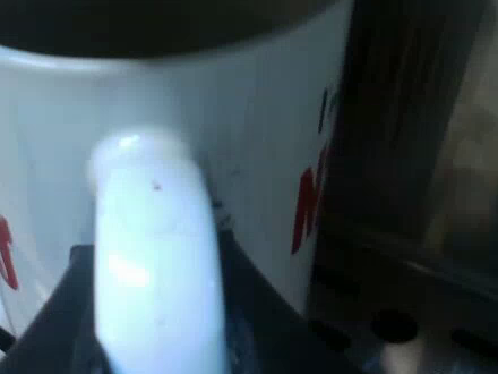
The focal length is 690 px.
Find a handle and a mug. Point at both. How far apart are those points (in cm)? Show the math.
Handle: pixel (159, 287), depth ≈ 8.7 cm
Mug: pixel (148, 100), depth ≈ 11.2 cm
Gap in the image plane ≈ 2.5 cm
Depth gap = 11.2 - 8.7 = 2.5 cm
Total distance = √(gap in the image plane² + depth gap²) = √(2.5² + 2.5²) = 3.5 cm
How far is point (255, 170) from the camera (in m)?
0.126
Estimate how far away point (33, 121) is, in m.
0.115
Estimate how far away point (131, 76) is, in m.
0.109
